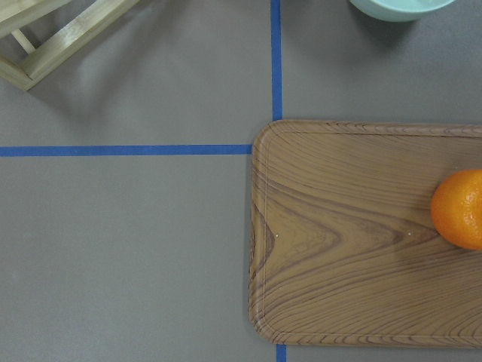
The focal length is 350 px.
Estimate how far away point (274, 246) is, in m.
0.338
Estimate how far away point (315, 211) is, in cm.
34.0
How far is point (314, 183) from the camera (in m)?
0.341
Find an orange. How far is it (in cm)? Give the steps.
Position in the image: (456, 207)
Endpoints: (456, 173), (456, 244)
Apparent span = 244 - 173 = 71 px
Real span ≈ 6.4 cm
Depth = focal length * real span / apparent span = 350 * 6.4 / 71 = 31.5 cm
